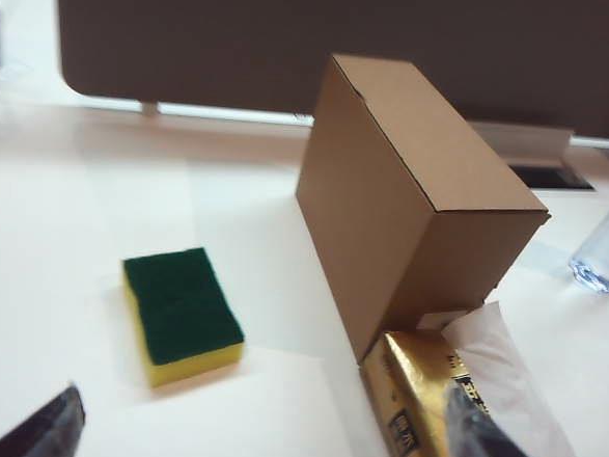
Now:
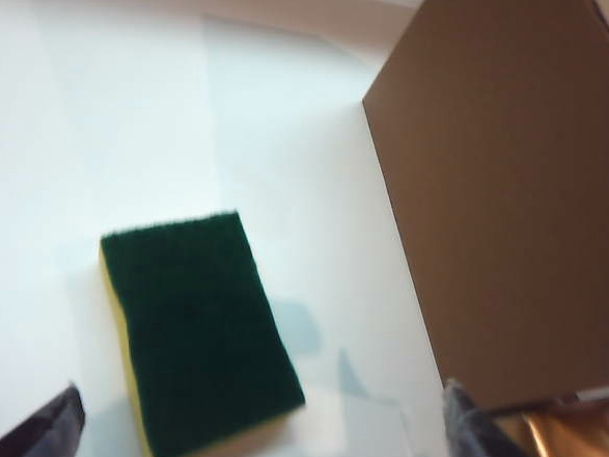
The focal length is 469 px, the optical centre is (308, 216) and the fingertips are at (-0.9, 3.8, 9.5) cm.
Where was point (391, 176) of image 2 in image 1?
[312, 227]
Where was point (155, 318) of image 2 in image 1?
[153, 297]
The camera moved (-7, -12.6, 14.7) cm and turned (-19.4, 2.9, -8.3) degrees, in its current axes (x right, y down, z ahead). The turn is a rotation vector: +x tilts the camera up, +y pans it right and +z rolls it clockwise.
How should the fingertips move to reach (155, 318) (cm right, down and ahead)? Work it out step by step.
In image 1: (153, 297)
Lens distortion: small
Without the rotation = (153, 297) rotated by (19.4, -2.9, 8.3) degrees = (126, 111)
Shift in y = 111 - 318 = -207 px
Pixels from centre = 111 - 216 = -105 px
Depth = (focal length · move down - pixels from centre · move ahead) / shift = (469 · (-12.6) - (-105) · 14.7) / (-207) = (-5909.4 - (-1543.5)) / (-207) = -4365.9 / (-207) = 21.1 cm
Right of the camera = (x - centre x) · depth / focal length = (155 - 308) · 21.1 / 469 = -6.9 cm
Down from the camera = (y - centre y) · depth / focal length = (318 - 216) · 21.1 / 469 = 4.6 cm
From the fingertips = (right, down, depth) - fingertips = (-6.9, 4.6, 21.1) - (-0.9, 3.8, 9.5) = (-6.0, 0.8, 11.6) cm
Is that point where the fingertips would close? no
